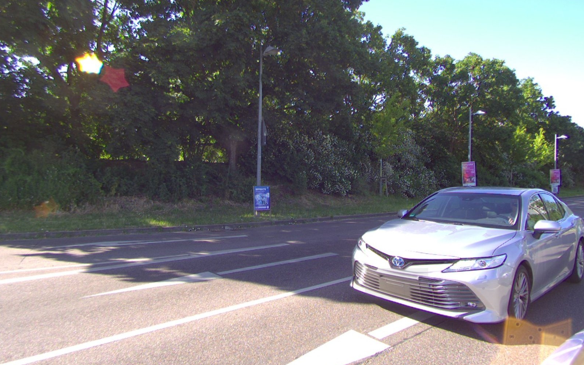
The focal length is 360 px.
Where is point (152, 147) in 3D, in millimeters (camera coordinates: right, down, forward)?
(-5088, -1218, 12859)

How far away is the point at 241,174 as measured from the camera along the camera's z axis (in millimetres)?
16408

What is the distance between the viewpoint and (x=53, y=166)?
483 inches

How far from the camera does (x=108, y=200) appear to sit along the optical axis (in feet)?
40.8

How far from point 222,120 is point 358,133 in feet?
42.9

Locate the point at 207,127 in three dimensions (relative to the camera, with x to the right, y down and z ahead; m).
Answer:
(-3.60, -2.26, 15.30)

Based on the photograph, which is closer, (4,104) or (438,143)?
(4,104)

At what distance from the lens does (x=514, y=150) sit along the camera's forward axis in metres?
36.9

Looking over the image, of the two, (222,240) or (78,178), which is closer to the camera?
(222,240)

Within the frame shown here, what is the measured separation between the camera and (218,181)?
17089mm

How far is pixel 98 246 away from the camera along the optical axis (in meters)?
7.86

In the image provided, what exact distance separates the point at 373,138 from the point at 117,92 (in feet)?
68.3

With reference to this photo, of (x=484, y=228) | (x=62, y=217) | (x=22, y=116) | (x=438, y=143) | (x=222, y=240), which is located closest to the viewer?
(x=484, y=228)

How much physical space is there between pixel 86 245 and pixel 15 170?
6048 mm

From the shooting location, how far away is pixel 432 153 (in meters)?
30.6

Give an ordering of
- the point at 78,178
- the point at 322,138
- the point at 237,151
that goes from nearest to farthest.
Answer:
the point at 78,178 < the point at 237,151 < the point at 322,138

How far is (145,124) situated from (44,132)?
16.9ft

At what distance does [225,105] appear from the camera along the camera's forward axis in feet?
46.6

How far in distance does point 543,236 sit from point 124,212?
38.5 feet

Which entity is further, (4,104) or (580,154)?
(580,154)

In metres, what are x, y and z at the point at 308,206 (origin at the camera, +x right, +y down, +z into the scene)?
(0.76, 1.12, 17.45)

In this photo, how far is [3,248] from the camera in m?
7.48

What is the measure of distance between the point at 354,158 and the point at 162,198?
13108 millimetres
